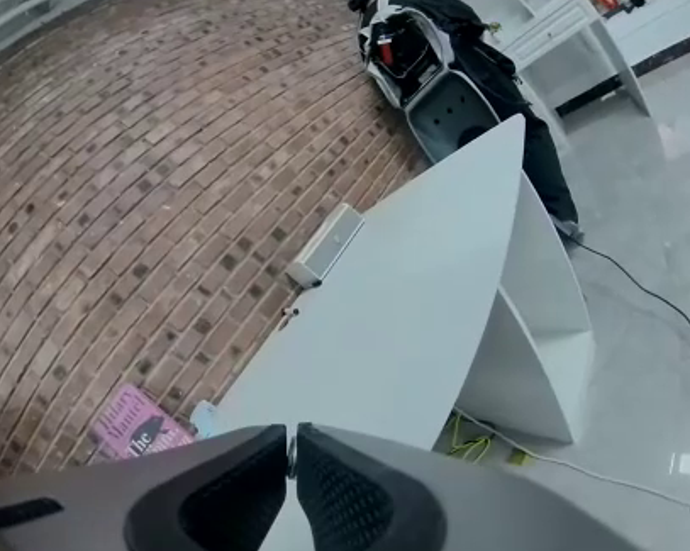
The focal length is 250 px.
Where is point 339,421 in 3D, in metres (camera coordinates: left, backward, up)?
(0.001, -0.238, -0.147)

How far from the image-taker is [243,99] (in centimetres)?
83.6

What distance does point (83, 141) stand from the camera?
51.1cm

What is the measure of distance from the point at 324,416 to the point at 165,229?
0.67 metres

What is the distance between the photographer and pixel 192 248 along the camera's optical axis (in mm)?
646

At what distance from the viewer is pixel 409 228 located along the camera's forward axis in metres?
0.48

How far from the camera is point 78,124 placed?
0.50 m

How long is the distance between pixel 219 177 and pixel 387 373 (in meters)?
0.77

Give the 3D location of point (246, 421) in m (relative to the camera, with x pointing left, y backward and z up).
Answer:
(0.169, -0.392, -0.262)

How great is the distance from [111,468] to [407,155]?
1.40 meters

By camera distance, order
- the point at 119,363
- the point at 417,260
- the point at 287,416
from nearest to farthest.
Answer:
the point at 287,416 → the point at 417,260 → the point at 119,363

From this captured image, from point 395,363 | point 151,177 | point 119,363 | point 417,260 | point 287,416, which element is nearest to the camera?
point 395,363

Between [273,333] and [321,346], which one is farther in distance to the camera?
[273,333]

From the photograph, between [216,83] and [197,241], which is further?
[216,83]

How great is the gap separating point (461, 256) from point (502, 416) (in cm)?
64.6

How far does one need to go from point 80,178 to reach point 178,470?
3.012 feet

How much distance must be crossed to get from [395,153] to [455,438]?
1207mm

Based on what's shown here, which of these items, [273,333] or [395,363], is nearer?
[395,363]

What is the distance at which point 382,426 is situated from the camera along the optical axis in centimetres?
19.9

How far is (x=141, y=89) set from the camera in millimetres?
636

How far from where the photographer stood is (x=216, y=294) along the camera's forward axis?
657 mm

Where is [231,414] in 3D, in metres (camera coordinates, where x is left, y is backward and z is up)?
(0.234, -0.463, -0.298)

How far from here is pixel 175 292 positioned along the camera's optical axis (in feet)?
1.96
